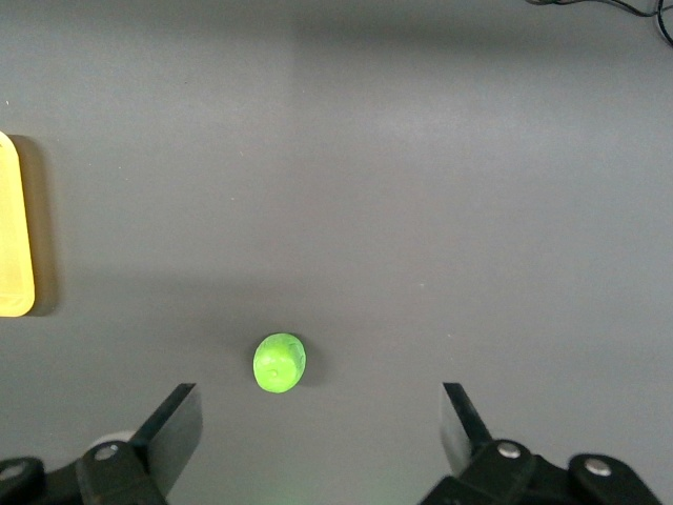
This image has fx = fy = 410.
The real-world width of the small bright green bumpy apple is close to 2.8 in.
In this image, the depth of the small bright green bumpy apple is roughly 21.2 in.
